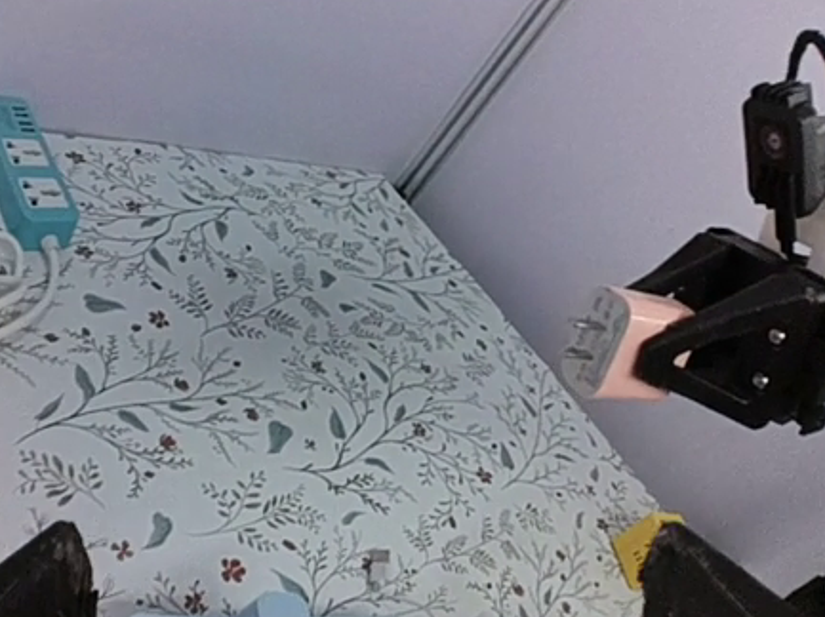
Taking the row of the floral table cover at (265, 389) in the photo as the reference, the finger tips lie below it.
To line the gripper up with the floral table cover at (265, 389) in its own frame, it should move 7.6 centimetres to the left and 22.3 centimetres down.
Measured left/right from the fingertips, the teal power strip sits 24.8 centimetres to the left.
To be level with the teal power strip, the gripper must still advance 35.1 centimetres.
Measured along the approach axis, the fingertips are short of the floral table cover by 32.8 centimetres.
